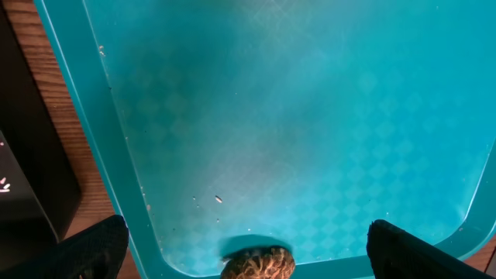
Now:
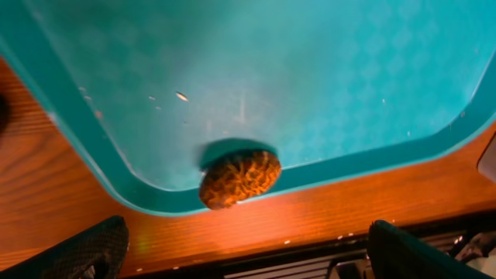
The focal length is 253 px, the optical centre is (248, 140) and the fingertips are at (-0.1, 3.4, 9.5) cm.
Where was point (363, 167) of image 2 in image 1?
[370, 270]
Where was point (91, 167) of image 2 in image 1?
[132, 251]
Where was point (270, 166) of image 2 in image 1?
[285, 264]
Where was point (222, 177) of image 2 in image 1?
[243, 271]
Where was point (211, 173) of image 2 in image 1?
[233, 265]
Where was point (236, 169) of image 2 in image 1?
[257, 265]
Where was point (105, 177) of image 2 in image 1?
[141, 261]
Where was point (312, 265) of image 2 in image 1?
out of view
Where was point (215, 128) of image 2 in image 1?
[241, 225]
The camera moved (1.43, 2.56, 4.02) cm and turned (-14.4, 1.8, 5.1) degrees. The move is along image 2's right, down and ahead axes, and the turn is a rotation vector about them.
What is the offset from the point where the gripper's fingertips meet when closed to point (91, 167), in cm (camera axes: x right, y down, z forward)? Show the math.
Same point in image 1: (132, 251)
Lens distortion: small
Corrected for the turn = (132, 251) rotated by (14.4, -1.8, -5.1) degrees = (139, 192)
Shift in x = 139 − 91 = 48 px
Pixels from centre = 139 − 248 = -109 px
Depth = (focal length × move right − pixels from centre × move ahead) / shift = (253 × 1.43 − (-109) × 4.02) / 48 = (361.79 − (-438.18)) / 48 = 799.97 / 48 = 16.7 cm
Right of the camera = (x − centre x) × depth / focal length = (91 − 248) × 16.7 / 253 = -10.4 cm
Down from the camera = (y − centre y) × depth / focal length = (167 − 140) × 16.7 / 253 = 1.8 cm
From the fingertips = (right, down, depth) − fingertips = (-10.4, 1.8, 16.7) − (-0.1, 3.4, 9.5) = (-10.3, -1.6, 7.2) cm
Between the fingers? no
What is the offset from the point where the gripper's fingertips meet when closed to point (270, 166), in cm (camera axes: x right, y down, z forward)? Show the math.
Same point in image 1: (285, 264)
Lens distortion: small, but the shift is too small to rely on once the turn is undone
Estimated depth ≈ 18.8 cm
Right of the camera = (x − centre x) × depth / focal length = (270 − 248) × 18.8 / 253 = 1.6 cm
Down from the camera = (y − centre y) × depth / focal length = (166 − 140) × 18.8 / 253 = 1.9 cm
From the fingertips = (right, down, depth) − fingertips = (1.6, 1.9, 18.8) − (-0.1, 3.4, 9.5) = (1.7, -1.5, 9.3) cm
Between the fingers? no
